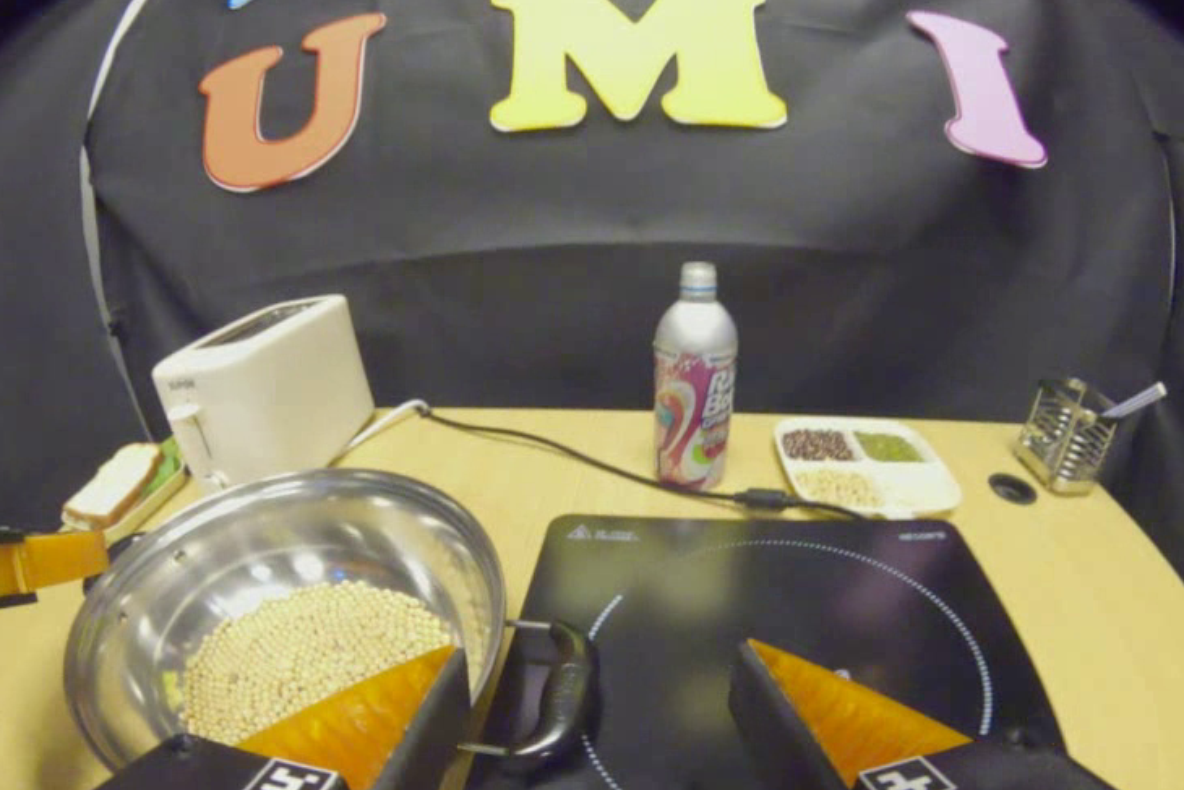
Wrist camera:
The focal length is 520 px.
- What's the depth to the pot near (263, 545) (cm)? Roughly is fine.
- 32 cm.
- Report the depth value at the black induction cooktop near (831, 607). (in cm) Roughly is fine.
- It's about 25 cm away.
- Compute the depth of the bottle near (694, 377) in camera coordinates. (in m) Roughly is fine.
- About 0.39 m.
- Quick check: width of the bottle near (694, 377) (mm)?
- About 65 mm, judging by the image.
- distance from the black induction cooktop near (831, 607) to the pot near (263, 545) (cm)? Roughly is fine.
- That's roughly 38 cm.
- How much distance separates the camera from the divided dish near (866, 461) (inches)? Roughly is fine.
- Somewhere near 17 in.
